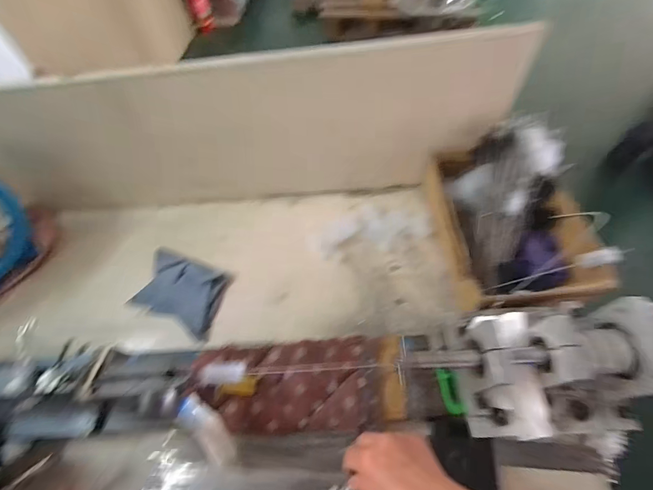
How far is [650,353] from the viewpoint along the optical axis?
0.296 metres

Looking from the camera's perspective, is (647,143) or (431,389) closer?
(431,389)

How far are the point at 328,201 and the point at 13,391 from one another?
53.1cm

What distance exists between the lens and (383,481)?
29.8 cm

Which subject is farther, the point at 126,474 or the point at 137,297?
the point at 137,297

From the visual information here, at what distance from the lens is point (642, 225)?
5.186 feet

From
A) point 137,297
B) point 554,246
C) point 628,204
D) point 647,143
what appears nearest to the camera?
point 554,246

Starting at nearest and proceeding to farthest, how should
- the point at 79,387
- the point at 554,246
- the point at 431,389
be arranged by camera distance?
1. the point at 79,387
2. the point at 431,389
3. the point at 554,246

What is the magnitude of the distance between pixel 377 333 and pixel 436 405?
0.432ft

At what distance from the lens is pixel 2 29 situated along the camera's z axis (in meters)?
1.032

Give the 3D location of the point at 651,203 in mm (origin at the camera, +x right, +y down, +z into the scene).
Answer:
(1582, -204, 1529)

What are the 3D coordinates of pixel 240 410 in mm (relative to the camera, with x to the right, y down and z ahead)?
(-110, 210, 399)

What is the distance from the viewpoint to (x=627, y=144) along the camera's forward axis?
4.919 feet

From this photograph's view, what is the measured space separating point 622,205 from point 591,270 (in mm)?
1641

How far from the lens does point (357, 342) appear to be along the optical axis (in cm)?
43.0

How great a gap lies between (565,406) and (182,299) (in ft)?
1.828

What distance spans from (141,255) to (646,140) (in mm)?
2046

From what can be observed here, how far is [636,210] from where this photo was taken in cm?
155.7

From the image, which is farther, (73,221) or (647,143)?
(647,143)

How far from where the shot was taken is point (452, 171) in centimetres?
56.3

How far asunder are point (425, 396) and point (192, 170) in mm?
744

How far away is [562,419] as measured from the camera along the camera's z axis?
13.92 inches

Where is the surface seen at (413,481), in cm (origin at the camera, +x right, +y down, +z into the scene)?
(8.0, 21.8, 29.0)
